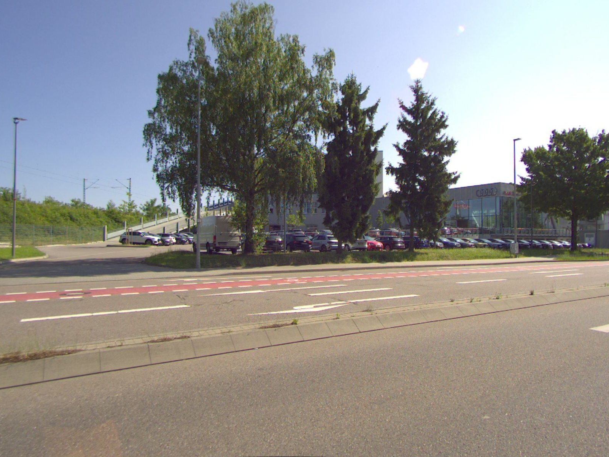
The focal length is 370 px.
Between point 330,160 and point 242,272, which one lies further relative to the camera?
point 330,160

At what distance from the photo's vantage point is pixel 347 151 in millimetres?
25087

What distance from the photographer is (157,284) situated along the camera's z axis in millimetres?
11654

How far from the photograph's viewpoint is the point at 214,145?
21034mm

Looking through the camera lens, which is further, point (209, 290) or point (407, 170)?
point (407, 170)

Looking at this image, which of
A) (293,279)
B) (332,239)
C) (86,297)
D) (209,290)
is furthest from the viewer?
(332,239)

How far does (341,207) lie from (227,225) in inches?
300

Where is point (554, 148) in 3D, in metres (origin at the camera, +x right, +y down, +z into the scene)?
(29.04, -8.94, 45.08)

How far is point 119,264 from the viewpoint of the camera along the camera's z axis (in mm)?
18872

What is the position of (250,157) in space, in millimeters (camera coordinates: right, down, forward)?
(-3241, -4102, 22283)

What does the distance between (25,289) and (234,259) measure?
35.8 ft

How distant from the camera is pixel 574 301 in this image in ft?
27.9

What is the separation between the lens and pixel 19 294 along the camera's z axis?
9.44 metres

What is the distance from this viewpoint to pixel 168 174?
2154cm

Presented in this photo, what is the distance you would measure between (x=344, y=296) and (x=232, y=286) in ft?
12.7

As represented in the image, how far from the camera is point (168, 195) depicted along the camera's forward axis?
22055 mm

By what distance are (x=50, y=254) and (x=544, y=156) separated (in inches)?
2058

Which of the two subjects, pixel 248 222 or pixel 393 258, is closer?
pixel 248 222

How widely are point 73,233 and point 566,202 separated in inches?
2375

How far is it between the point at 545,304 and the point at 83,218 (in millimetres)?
65474

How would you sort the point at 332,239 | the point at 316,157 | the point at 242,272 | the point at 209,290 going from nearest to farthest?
the point at 209,290 < the point at 242,272 < the point at 316,157 < the point at 332,239

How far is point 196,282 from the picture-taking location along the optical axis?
40.7ft

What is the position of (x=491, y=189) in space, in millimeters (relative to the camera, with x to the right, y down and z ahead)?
(34806, -6912, 71687)
